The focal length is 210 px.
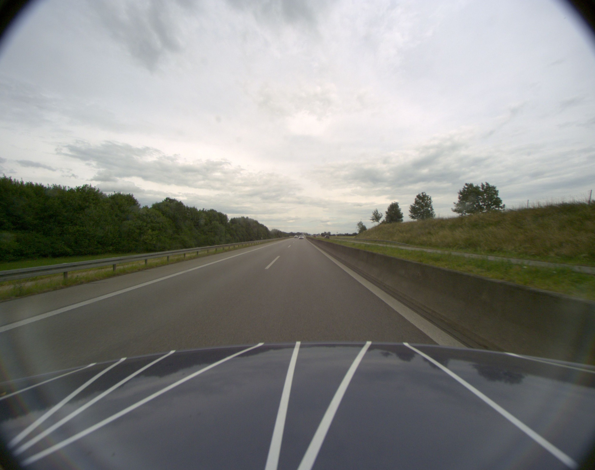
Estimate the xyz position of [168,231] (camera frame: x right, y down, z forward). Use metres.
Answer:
(-35.05, -1.54, 56.21)

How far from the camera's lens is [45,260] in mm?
33188

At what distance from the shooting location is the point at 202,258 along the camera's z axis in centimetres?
1649

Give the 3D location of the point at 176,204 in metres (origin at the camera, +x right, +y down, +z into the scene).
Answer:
(-41.23, -10.97, 70.69)

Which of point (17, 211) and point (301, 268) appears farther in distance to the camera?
point (17, 211)

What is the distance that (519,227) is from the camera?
21.7 metres

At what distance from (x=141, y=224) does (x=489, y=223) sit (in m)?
64.6

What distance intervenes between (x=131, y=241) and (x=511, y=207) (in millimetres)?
68069

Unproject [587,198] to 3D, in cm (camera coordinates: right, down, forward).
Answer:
(2653, -359, 1917)

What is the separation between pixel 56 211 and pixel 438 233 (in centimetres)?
6909

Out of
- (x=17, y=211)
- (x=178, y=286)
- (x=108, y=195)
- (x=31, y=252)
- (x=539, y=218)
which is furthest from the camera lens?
(x=108, y=195)

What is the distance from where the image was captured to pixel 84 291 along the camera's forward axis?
6897 millimetres

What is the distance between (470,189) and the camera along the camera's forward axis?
34321 millimetres

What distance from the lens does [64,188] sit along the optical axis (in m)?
46.4

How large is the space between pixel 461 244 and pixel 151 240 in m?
59.4

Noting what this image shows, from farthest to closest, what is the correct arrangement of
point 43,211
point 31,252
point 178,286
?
point 43,211, point 31,252, point 178,286

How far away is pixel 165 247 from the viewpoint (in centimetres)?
5083

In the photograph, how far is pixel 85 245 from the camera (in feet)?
128

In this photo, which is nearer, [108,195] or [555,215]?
[555,215]

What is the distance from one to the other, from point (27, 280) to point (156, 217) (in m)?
54.5

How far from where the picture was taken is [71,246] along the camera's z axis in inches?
1515

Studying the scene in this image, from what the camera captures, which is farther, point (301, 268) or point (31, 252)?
point (31, 252)

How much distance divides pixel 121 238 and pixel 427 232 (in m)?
61.4
